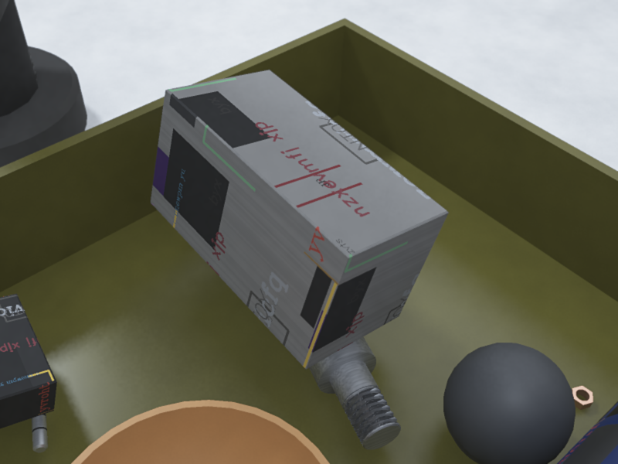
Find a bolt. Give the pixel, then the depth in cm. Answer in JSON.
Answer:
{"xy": [358, 393], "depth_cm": 32.1}

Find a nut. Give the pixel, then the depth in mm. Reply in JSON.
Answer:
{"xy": [583, 394], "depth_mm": 350}

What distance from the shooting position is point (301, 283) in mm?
298

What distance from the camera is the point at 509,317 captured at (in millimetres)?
386

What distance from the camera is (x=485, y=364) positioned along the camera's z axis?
30.1cm

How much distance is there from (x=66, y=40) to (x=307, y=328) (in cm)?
39.5

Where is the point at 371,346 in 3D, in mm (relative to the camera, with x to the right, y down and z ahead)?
(33, 60, 370)

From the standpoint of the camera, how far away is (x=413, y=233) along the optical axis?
0.982 feet

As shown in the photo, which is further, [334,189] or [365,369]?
[365,369]

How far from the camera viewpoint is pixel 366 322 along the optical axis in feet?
1.079

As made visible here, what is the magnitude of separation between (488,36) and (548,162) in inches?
9.97

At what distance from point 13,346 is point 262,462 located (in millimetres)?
124

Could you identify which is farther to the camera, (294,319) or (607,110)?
(607,110)

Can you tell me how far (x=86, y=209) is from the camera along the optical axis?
0.398 metres

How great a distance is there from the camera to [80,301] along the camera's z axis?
38.6 centimetres

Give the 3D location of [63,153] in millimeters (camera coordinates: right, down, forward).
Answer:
(-128, -41, 366)

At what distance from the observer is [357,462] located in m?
0.324

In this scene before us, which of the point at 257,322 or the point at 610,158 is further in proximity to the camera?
the point at 610,158
